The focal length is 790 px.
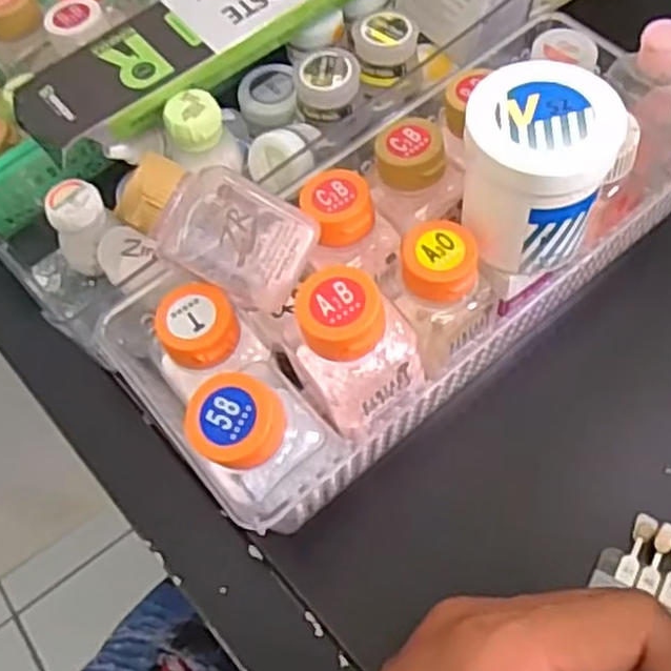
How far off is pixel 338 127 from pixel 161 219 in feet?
0.402

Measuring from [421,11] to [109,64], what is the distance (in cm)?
16.2

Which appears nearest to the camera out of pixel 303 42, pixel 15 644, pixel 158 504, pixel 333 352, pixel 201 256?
pixel 333 352

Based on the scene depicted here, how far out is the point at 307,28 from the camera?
0.390 metres

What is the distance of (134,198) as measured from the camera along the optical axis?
0.286 meters

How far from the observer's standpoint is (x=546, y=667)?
22.2cm

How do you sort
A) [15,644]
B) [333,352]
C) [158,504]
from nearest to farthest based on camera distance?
[333,352] < [158,504] < [15,644]

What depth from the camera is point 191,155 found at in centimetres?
35.3

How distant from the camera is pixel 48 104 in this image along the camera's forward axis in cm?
34.6

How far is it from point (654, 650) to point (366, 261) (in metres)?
0.189

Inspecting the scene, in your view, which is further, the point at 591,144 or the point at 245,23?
the point at 245,23

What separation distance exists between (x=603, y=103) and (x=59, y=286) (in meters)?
0.274

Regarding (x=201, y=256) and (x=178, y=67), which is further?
(x=178, y=67)

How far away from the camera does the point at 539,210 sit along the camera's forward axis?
0.282 m

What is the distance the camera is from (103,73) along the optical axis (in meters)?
0.351

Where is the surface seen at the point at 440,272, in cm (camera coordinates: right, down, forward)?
(4.0, -2.4, 29.8)

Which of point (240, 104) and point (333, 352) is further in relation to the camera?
point (240, 104)

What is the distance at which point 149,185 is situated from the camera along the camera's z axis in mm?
287

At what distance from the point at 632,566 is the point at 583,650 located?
0.094 m

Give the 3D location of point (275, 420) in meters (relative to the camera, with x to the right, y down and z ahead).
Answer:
(-0.019, 0.027, 0.254)

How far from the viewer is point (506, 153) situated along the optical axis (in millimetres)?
267

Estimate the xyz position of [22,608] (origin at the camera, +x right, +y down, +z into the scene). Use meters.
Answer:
(-0.383, 0.334, 0.995)
